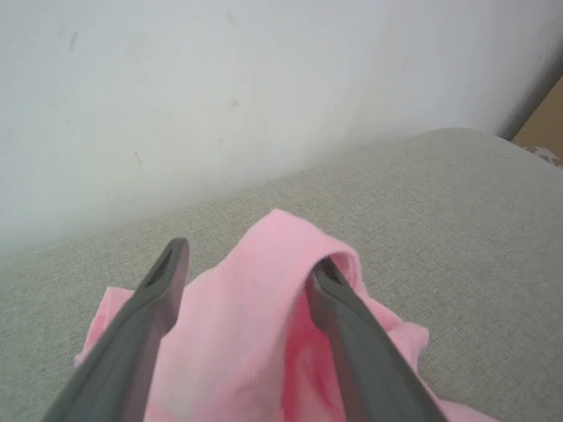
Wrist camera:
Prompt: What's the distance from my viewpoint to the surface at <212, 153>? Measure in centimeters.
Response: Roughly 36.9 centimeters.

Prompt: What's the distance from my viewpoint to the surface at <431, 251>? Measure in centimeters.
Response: Roughly 26.7 centimeters.

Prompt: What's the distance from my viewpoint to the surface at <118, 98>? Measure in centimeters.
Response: Roughly 26.6 centimeters.

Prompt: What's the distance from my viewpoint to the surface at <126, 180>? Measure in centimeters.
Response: Roughly 33.2 centimeters.

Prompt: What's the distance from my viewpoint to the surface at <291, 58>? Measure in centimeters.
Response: Roughly 33.4 centimeters.

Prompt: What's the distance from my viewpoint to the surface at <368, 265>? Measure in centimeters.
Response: Roughly 24.4 centimeters.

